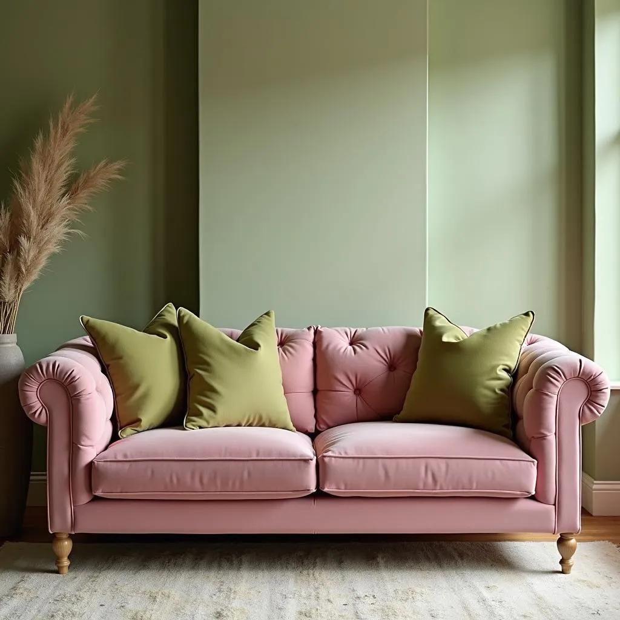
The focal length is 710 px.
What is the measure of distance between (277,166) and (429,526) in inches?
69.6

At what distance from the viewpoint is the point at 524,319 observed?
9.19 feet

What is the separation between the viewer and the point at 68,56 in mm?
3402

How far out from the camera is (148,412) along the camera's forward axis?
2.65m

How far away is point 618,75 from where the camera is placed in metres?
3.25

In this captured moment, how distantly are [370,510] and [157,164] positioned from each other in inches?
77.0

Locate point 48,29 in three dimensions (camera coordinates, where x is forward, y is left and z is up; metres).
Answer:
(3.39, 1.25, 1.34)

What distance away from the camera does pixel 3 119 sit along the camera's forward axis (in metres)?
3.39

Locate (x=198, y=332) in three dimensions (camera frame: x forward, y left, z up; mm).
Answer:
(2777, 436, -89)

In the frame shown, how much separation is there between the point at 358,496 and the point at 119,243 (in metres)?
1.76

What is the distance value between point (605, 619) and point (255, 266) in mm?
2010

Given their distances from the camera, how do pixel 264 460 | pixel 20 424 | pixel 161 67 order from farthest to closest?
pixel 161 67, pixel 20 424, pixel 264 460

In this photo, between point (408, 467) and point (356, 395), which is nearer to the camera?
point (408, 467)

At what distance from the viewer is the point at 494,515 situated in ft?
7.97

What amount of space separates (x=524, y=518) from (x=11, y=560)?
1848 millimetres

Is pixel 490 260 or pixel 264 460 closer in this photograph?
pixel 264 460

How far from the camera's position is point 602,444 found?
127 inches

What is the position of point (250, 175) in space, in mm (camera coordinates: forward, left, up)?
(3328, 280, 634)

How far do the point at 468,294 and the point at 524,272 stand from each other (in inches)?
11.3

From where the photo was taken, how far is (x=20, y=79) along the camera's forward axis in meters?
3.39

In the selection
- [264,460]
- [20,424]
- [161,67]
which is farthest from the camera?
[161,67]

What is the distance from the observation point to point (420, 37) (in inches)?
130

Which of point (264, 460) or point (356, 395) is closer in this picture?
point (264, 460)
